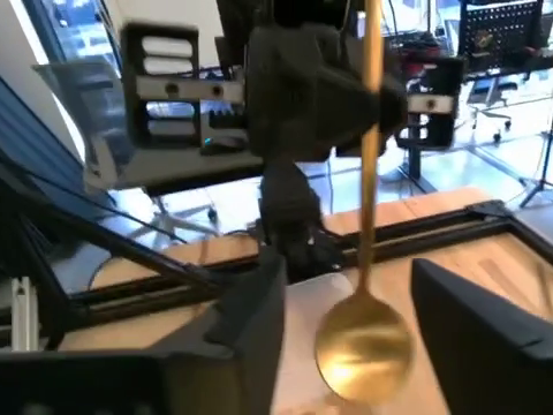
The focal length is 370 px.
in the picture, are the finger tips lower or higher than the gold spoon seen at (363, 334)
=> higher
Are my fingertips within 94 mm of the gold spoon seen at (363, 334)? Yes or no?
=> yes
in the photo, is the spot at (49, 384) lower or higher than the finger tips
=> lower
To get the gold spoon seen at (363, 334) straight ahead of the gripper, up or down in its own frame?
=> down
